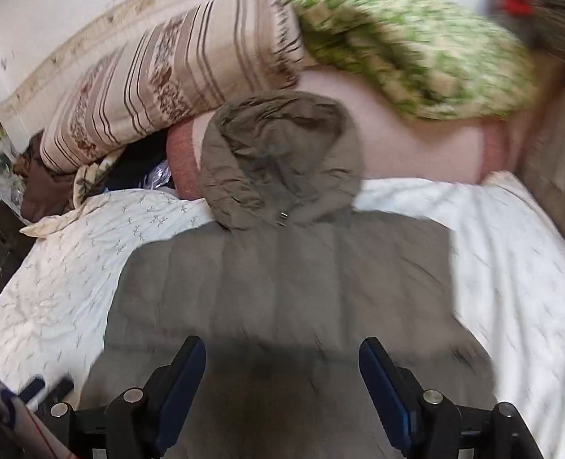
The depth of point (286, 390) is 241 mm.
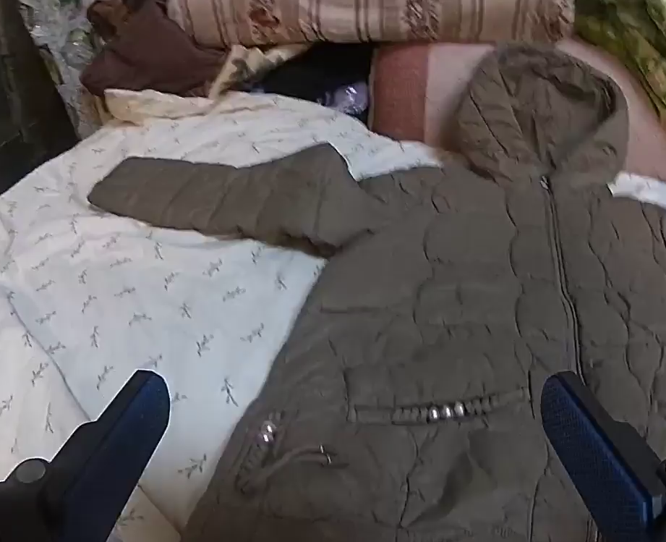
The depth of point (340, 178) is 508 mm.
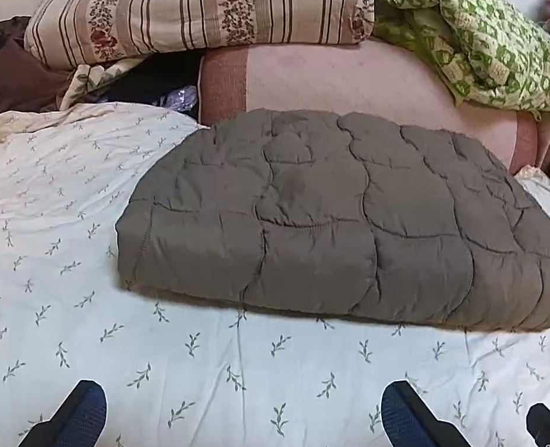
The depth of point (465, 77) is 634 mm.
